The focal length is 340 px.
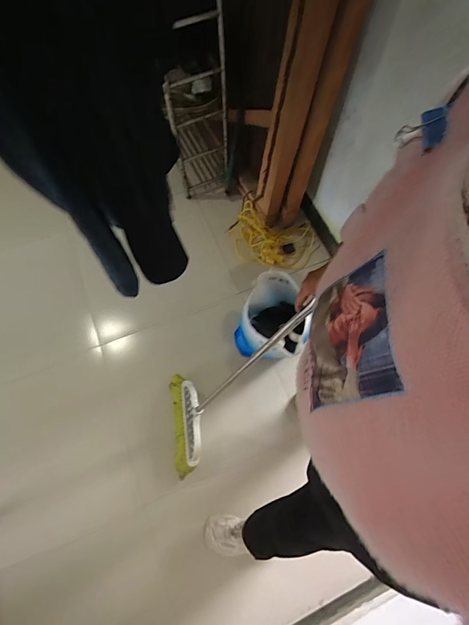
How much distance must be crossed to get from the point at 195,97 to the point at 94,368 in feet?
3.369

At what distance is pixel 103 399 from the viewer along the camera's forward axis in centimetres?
121.6

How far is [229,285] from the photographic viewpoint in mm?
1371

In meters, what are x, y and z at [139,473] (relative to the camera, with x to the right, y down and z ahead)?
(-0.312, 0.526, 1.111)

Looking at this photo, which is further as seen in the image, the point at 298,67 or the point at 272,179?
the point at 272,179

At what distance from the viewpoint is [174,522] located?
1.073m

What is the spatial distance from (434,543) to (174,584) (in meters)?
1.142

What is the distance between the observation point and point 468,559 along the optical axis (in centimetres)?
15.9

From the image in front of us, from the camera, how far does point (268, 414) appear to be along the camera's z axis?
119.4 centimetres

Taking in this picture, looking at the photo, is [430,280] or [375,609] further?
[375,609]

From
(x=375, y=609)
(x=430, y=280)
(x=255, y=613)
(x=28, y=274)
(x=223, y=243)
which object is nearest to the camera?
(x=430, y=280)

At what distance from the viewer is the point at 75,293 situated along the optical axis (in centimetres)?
206.1

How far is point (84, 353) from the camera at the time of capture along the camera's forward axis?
1285 mm

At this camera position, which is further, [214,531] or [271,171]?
[271,171]

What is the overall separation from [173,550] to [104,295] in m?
1.556

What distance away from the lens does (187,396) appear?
1.118 metres

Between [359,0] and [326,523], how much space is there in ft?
4.058

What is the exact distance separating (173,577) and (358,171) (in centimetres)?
142.3

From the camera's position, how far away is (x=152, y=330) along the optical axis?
4.368 ft

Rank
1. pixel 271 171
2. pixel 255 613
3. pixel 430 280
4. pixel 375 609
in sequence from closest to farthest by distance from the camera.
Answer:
pixel 430 280, pixel 375 609, pixel 255 613, pixel 271 171

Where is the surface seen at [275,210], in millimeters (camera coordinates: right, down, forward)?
(168, -421, 1402)

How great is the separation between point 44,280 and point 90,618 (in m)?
1.576

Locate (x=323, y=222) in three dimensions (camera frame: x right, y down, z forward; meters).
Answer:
(0.377, -0.385, 1.445)
